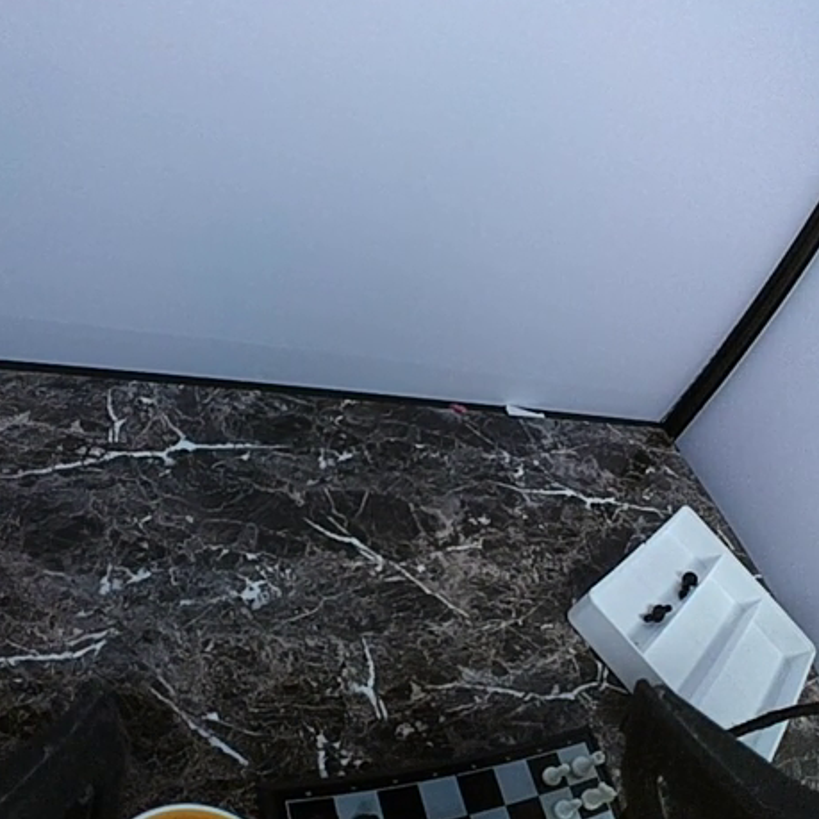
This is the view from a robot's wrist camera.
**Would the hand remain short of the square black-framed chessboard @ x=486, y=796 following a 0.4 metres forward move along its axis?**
No.

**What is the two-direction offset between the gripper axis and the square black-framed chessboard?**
Right: 0.088 metres and down: 0.323 metres.

